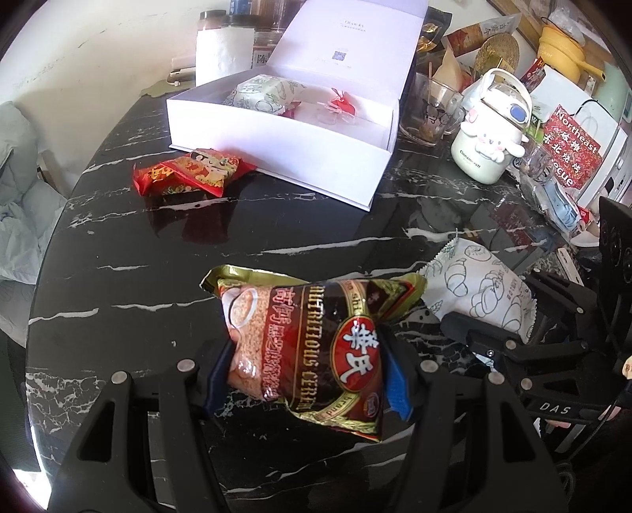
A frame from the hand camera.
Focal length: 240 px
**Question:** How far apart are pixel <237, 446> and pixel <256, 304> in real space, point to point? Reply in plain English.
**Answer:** The vector from pixel <237, 446> to pixel <256, 304> has a length of 0.079 meters.

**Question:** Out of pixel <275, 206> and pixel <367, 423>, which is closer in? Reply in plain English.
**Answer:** Of the two, pixel <275, 206> and pixel <367, 423>, the one nearest the camera is pixel <367, 423>.

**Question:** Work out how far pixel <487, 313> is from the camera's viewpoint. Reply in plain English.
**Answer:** Pixel <487, 313> lies at roughly 0.109 meters from the camera.

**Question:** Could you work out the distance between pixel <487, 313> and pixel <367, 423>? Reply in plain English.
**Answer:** The actual distance between pixel <487, 313> and pixel <367, 423> is close to 0.094 meters.

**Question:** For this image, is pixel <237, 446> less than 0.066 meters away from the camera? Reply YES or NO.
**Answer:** NO

